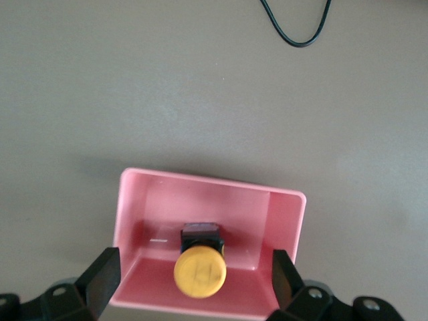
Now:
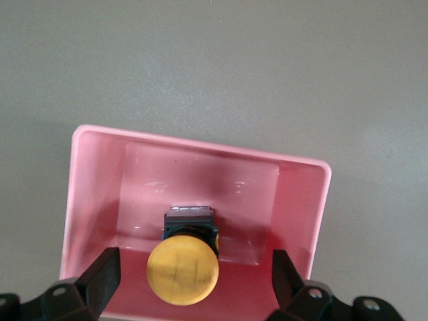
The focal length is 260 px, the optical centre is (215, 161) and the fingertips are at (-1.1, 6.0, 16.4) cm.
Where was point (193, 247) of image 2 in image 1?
[208, 255]
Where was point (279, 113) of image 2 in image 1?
[270, 149]
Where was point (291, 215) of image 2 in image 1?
[278, 230]
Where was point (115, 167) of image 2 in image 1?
[142, 193]
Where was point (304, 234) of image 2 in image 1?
[288, 244]
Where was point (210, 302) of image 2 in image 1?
[217, 297]
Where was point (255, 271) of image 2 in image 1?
[252, 273]
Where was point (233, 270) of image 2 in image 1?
[234, 273]
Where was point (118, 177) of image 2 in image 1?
[144, 200]
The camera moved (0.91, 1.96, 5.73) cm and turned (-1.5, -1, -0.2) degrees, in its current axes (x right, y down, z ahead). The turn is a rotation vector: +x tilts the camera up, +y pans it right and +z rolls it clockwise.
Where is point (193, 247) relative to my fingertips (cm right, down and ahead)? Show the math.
In image 1: (208, 255)
Lens distortion: small
Corrected for the turn = (208, 255) rotated by (1.5, 1, 0.2) degrees = (212, 247)
Shift in x = 212 - 193 = 19 px
Pixels from centre = 212 - 215 = -3 px
Depth = (focal length * move right - pixels from centre * move ahead) / shift = (260 * 0.91 - (-3) * 5.73) / 19 = (236.6 - (-17.19)) / 19 = 253.79 / 19 = 13.4 cm
Right of the camera = (x - centre x) * depth / focal length = (193 - 215) * 13.4 / 260 = -1.1 cm
Down from the camera = (y - centre y) * depth / focal length = (247 - 161) * 13.4 / 260 = 4.4 cm
Offset = (right, down, depth) - fingertips = (-1.1, 4.4, 13.4) - (-1.1, 6.0, 16.4) = (0.0, -1.6, -3.0) cm
If I closed now, would that point be between the fingertips? no
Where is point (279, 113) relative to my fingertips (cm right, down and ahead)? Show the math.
In image 1: (270, 149)
Lens distortion: small
Corrected for the turn = (270, 149) rotated by (1.5, 1, 0.2) degrees = (275, 142)
Shift in y = 142 - 113 = 29 px
Pixels from centre = 142 - 161 = -19 px
Depth = (focal length * move down - pixels from centre * move ahead) / shift = (260 * 1.96 - (-19) * 5.73) / 29 = (509.6 - (-108.87)) / 29 = 618.47 / 29 = 21.3 cm
Right of the camera = (x - centre x) * depth / focal length = (279 - 215) * 21.3 / 260 = 5.2 cm
Down from the camera = (y - centre y) * depth / focal length = (113 - 161) * 21.3 / 260 = -3.9 cm
Offset = (right, down, depth) - fingertips = (5.2, -3.9, 21.3) - (-1.1, 6.0, 16.4) = (6.3, -9.9, 4.9) cm
If I closed now, would that point be between the fingertips? no
